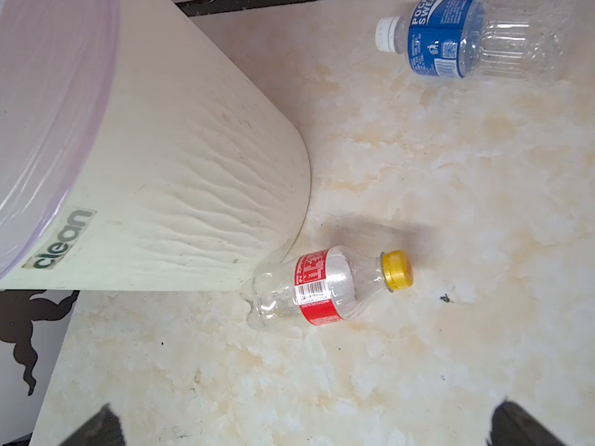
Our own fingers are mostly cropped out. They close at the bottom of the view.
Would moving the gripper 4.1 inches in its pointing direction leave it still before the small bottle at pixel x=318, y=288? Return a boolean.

true

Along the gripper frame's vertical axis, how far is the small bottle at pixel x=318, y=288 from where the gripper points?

down 11.3 centimeters

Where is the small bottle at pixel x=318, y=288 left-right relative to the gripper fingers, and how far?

right 1.4 centimeters

